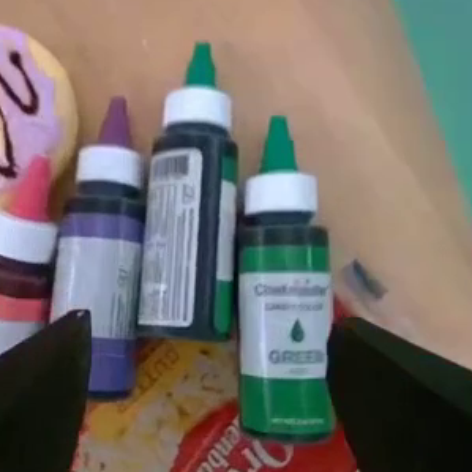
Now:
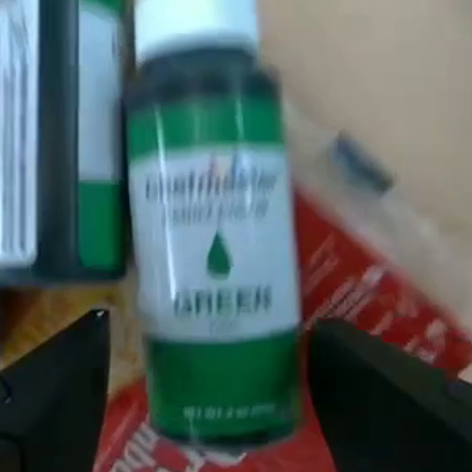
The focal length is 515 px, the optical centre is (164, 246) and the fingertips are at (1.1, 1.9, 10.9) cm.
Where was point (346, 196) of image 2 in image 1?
[357, 299]
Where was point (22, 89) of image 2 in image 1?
[190, 226]
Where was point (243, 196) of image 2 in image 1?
[310, 299]
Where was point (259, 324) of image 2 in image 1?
[318, 371]
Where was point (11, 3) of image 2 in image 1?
[184, 176]
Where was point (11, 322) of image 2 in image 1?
[139, 362]
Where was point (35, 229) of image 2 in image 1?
[193, 307]
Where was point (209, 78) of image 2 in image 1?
[292, 231]
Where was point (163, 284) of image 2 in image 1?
[261, 344]
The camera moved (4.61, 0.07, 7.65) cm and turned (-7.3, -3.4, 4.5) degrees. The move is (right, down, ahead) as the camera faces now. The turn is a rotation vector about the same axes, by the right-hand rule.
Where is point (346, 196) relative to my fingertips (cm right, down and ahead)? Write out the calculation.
Same point in image 1: (357, 299)
Lens distortion: small
With the camera's turn undone = (357, 299) rotated by (7.3, 3.4, -4.5) degrees = (393, 217)
Parallax in x = 393 - 346 = 47 px
Pixels from centre = 393 - 164 = 229 px
Depth = (focal length * move right - pixels from centre * move ahead) / parallax = (515 * 4.61 - 229 * 7.65) / 47 = (2374.15 - 1751.85) / 47 = 622.3 / 47 = 13.2 cm
Right of the camera = (x - centre x) * depth / focal length = (346 - 164) * 13.2 / 515 = 4.7 cm
Down from the camera = (y - centre y) * depth / focal length = (196 - 246) * 13.2 / 515 = -1.3 cm
Offset = (right, down, depth) - fingertips = (4.7, -1.3, 13.2) - (1.1, 1.9, 10.9) = (3.6, -3.2, 2.3) cm
If I closed now, would that point be between the fingertips? no
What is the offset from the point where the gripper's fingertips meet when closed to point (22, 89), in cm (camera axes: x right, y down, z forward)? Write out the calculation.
Same point in image 1: (190, 226)
Lens distortion: small
With the camera's turn undone = (190, 226) rotated by (7.3, 3.4, -4.5) degrees = (217, 156)
Parallax in x = 217 - 22 = 195 px
Pixels from centre = 217 - 164 = 53 px
Depth = (focal length * move right - pixels from centre * move ahead) / parallax = (515 * 4.61 - 53 * 7.65) / 195 = (2374.15 - 405.45) / 195 = 1968.7 / 195 = 10.1 cm
Right of the camera = (x - centre x) * depth / focal length = (22 - 164) * 10.1 / 515 = -2.8 cm
Down from the camera = (y - centre y) * depth / focal length = (89 - 246) * 10.1 / 515 = -3.1 cm
Offset = (right, down, depth) - fingertips = (-2.8, -3.1, 10.1) - (1.1, 1.9, 10.9) = (-3.9, -5.0, -0.8) cm
If I closed now, would that point be between the fingertips? no
